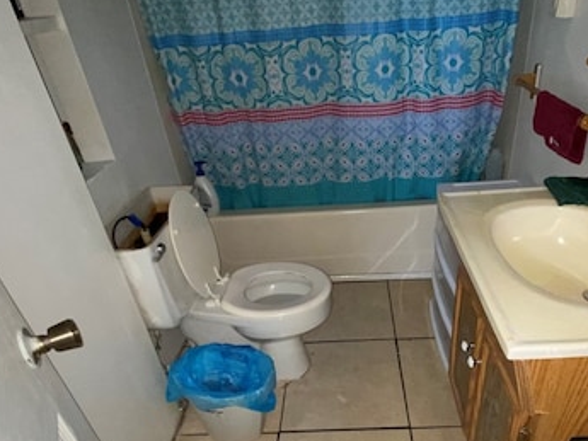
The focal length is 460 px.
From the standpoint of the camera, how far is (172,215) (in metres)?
1.69

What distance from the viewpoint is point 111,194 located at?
5.61 feet

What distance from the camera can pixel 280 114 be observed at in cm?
227

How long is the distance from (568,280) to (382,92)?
4.20 feet

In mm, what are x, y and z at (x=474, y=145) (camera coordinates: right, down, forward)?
(897, -361, 2234)

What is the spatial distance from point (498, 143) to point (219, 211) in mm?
1488

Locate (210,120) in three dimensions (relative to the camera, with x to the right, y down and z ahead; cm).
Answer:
(-37, -45, 232)

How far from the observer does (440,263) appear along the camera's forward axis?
63.3 inches

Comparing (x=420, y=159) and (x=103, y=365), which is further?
(x=420, y=159)

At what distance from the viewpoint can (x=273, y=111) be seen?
227 centimetres

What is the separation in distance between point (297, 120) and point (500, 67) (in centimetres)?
94

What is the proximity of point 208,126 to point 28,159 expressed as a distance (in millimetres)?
1221

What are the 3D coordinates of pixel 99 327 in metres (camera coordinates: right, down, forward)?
(-0.53, 0.31, 1.35)

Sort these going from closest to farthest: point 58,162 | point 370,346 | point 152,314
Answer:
point 58,162, point 152,314, point 370,346

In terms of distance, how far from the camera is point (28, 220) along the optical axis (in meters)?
1.13

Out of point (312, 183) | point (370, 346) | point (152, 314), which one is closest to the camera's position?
point (152, 314)

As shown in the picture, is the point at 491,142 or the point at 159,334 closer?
the point at 159,334

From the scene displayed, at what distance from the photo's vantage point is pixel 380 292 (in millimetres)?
2406

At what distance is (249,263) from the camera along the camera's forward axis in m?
2.53

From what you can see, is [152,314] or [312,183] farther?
[312,183]

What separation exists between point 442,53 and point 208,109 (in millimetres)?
1074

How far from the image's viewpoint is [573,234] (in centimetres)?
121

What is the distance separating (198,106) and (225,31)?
34 cm
